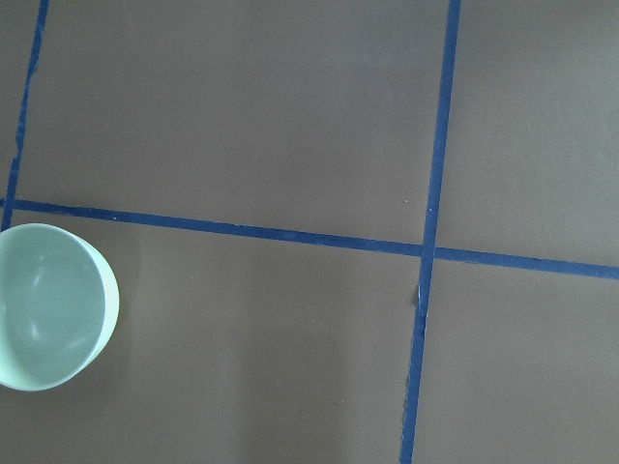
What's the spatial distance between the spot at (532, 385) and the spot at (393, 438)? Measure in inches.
Looks like 4.8 in.
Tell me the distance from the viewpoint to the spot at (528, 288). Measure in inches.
That's 14.6 in.
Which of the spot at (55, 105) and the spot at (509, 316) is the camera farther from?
The farther one is the spot at (55, 105).
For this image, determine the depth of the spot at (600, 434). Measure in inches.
14.1 in.
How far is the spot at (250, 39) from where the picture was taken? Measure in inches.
About 16.5 in.
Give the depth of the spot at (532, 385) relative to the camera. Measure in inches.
Roughly 14.4 in from the viewpoint.
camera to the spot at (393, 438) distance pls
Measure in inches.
It's 14.8 in away.
